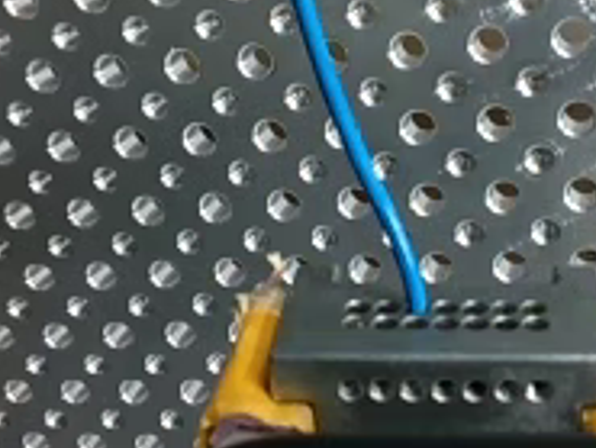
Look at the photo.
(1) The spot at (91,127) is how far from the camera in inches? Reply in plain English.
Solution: Looks like 10.7 inches.
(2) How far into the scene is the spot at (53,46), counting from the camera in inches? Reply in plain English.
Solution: Maybe 10.4 inches.
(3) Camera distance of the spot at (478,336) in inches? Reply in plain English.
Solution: I'd say 4.8 inches.
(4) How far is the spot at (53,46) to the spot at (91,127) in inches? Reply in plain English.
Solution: 0.9 inches
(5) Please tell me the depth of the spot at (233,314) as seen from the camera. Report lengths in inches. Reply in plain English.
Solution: Roughly 11.2 inches from the viewpoint.
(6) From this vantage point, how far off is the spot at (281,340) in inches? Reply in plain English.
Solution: It's 5.0 inches away.
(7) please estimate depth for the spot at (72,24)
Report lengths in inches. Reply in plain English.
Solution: It's roughly 10.2 inches from the lens.
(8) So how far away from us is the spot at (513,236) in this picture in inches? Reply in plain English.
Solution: Roughly 9.7 inches.
